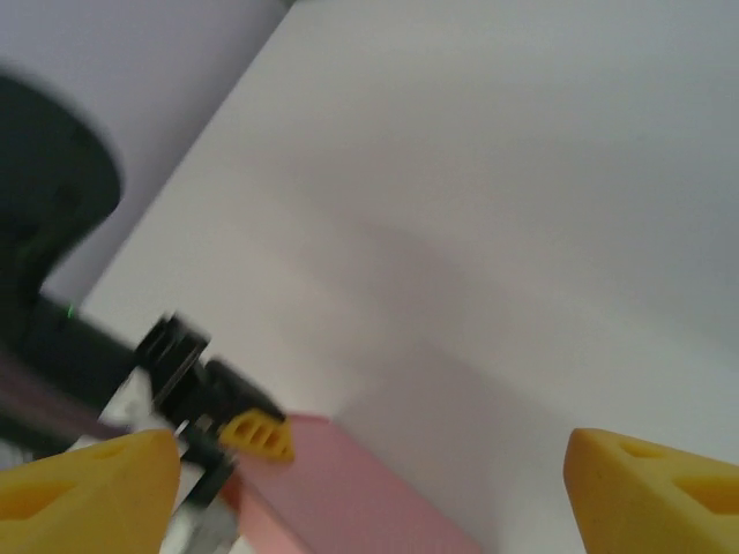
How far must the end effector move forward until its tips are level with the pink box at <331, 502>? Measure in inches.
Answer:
3 inches
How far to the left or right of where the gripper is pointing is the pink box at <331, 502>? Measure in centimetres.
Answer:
2 centimetres left
